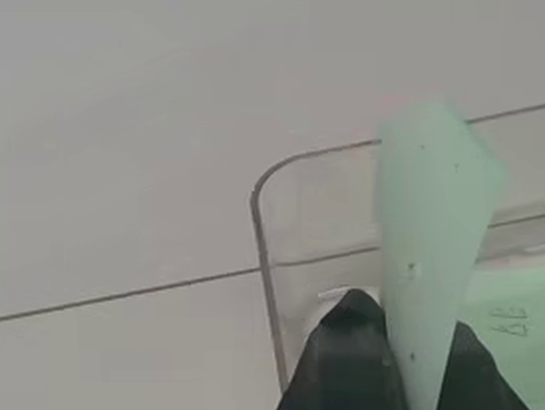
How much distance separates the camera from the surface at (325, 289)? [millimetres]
238
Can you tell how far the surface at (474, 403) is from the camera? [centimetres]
6.9
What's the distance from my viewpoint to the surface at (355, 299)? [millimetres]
87
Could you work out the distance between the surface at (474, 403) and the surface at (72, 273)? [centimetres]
22.0
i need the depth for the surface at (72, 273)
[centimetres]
27.1
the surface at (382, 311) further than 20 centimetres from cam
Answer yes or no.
no
